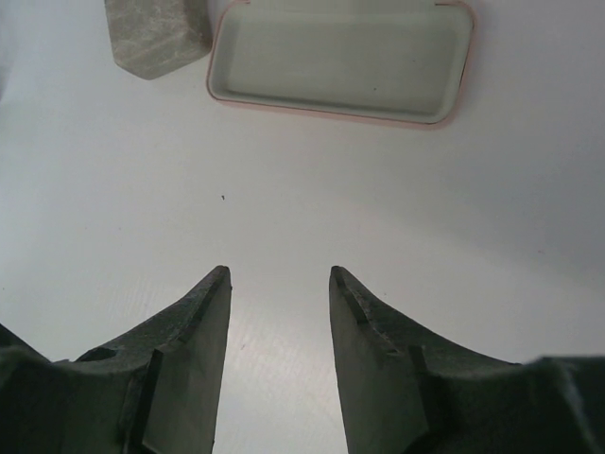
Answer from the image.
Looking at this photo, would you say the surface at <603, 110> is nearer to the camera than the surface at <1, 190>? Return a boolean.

True

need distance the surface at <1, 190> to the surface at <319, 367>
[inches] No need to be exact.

Roughly 13 inches.

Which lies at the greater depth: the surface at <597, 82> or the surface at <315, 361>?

The surface at <315, 361>.

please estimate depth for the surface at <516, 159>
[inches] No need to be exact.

Roughly 9 inches.

